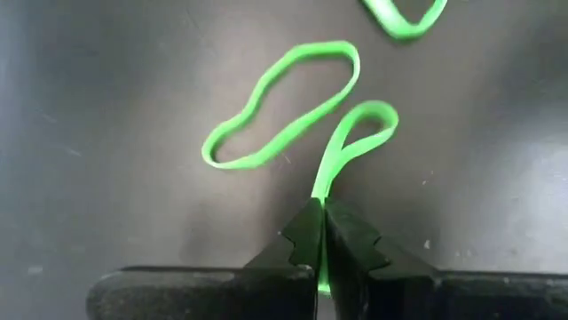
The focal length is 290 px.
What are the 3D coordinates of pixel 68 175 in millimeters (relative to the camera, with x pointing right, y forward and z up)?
(-97, 127, -6)

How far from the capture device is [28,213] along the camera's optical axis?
12.6 centimetres

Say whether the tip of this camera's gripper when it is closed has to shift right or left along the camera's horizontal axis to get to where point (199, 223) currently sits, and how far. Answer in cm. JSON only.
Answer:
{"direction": "left", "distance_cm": 4.8}

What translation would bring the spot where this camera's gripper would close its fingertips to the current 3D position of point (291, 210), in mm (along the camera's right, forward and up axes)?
(-8, 13, -1)

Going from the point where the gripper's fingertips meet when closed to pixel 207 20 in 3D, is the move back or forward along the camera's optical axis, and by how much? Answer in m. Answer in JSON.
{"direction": "forward", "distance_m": 0.020}

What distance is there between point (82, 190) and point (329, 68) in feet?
0.399

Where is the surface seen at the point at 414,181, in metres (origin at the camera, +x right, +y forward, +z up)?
(0.055, 0.122, -0.008)

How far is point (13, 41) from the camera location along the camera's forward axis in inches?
5.17

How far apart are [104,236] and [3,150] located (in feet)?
0.200

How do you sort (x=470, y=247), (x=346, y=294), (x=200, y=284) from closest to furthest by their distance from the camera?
(x=200, y=284) < (x=346, y=294) < (x=470, y=247)

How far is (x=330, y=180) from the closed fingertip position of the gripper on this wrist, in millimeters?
19

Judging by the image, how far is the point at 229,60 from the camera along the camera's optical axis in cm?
12.8

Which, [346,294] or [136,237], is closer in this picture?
[346,294]

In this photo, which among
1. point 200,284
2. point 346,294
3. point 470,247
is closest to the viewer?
point 200,284

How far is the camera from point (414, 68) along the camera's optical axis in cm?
12.6

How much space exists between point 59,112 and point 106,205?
4.8cm

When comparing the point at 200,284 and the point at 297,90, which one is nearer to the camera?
the point at 200,284

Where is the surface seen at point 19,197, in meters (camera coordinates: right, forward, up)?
(-0.119, 0.127, -0.016)

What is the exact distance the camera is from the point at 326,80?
126mm

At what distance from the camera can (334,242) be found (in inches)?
2.85

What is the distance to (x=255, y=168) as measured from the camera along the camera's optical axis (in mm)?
124

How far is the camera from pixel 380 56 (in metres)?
0.126

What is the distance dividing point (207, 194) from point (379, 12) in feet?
0.355

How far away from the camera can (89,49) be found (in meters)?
0.130

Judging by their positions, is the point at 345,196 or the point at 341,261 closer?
the point at 341,261

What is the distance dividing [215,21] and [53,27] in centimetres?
7.5

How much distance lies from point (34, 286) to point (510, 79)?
0.227m
